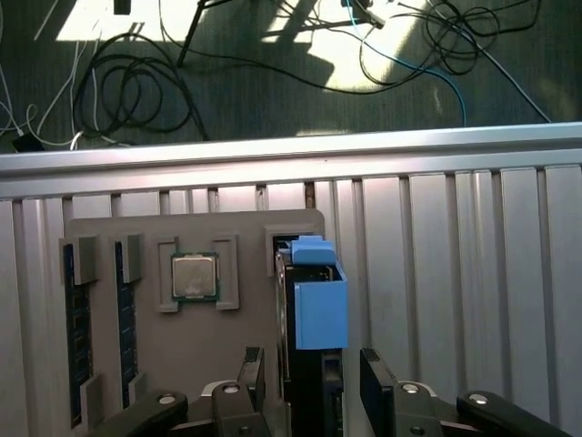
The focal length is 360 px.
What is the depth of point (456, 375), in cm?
30.2
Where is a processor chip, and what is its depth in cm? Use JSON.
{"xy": [195, 272], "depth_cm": 27.4}
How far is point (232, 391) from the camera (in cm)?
10.6
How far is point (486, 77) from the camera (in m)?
1.149
